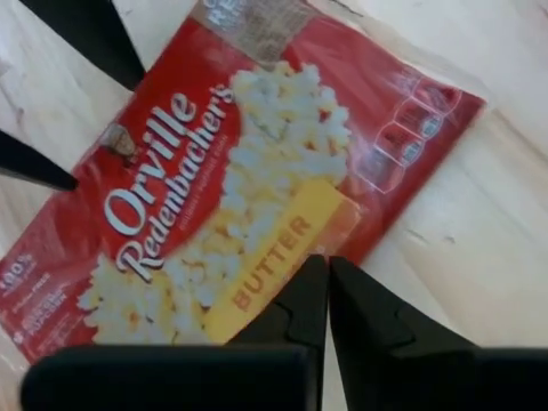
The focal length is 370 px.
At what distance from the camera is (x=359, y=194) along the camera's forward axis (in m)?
0.11

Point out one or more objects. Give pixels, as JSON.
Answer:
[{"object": "yellow BUTTER band", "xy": [271, 257]}]

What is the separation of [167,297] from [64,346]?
0.127ft

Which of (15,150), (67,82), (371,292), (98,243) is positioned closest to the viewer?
(371,292)

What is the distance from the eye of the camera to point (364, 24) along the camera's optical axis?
13.7cm

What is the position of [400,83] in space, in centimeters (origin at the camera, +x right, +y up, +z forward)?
(3.8, 3.7, 10.9)

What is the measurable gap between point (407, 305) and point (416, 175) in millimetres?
50

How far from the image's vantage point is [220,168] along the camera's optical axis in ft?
0.39

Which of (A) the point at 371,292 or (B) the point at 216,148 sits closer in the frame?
(A) the point at 371,292

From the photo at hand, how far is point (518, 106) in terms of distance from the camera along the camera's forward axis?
11.8 cm

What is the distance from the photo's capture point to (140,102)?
0.408 feet

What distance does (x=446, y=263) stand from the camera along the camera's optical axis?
11.7 cm

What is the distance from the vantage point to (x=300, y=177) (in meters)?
0.11

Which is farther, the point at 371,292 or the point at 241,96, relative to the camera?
the point at 241,96

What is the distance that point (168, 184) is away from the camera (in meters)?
0.12

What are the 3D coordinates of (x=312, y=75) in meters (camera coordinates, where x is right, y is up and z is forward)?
(0.012, 0.039, 0.112)

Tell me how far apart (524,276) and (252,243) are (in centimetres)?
8.5

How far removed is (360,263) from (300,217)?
2.5 centimetres
